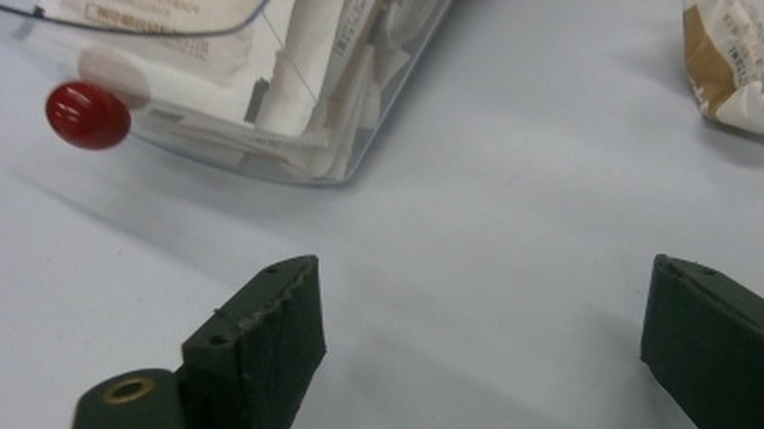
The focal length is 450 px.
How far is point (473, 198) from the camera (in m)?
0.13
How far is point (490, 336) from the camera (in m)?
0.12
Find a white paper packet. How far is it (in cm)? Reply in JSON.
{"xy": [754, 96], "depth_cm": 12.4}
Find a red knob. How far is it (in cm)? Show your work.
Position in the image: (90, 119)
Edges: (64, 139), (109, 93)
Apparent size = √((109 − 64)² + (139 − 93)²) = 64 px
True size ≈ 1.6 cm
Distance = focal length × true size ÷ apparent size = 450 × 1.6 ÷ 64 = 11.2 cm
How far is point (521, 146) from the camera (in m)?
0.14
